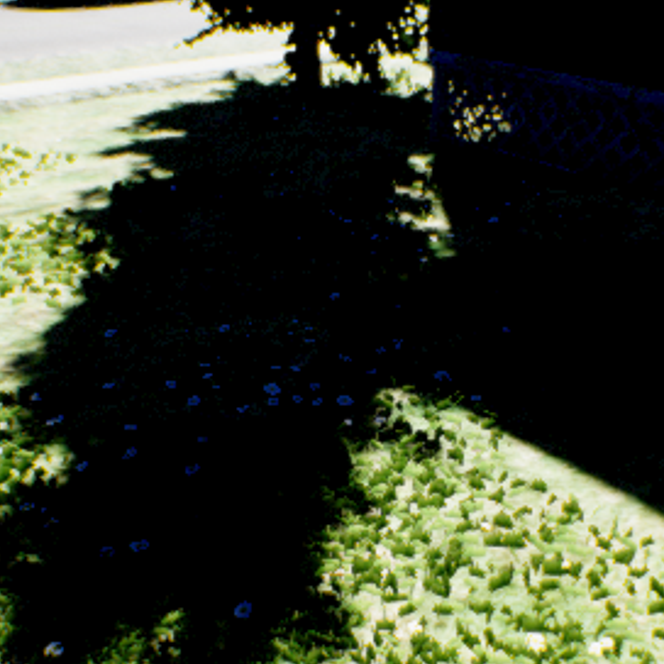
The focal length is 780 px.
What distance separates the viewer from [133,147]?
33.5ft

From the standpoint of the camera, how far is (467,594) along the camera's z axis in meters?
3.39

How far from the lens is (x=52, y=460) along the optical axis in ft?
14.6

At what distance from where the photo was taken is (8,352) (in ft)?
18.3

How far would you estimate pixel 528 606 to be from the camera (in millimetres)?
3269

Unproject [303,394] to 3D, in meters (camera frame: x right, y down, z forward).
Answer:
(-0.16, 0.42, 4.94)

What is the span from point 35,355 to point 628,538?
13.3ft

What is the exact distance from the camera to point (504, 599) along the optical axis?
11.0 ft

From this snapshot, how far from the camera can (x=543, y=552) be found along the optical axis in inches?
141

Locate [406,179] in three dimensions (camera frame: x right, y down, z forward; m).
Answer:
(0.87, -1.64, 8.87)

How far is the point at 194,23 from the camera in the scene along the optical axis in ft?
65.8

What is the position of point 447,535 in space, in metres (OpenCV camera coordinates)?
(0.58, 1.01, 3.72)

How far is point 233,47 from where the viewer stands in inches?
638
